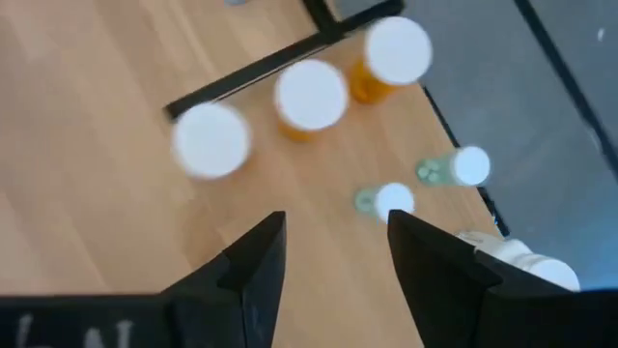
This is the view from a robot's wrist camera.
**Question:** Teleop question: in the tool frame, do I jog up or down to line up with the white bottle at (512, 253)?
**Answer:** Move the gripper down.

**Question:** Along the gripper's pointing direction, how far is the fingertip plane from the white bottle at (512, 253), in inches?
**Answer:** Estimated 3.2 in.

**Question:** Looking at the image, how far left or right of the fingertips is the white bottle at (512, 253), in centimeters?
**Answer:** Around 12.6 cm right.

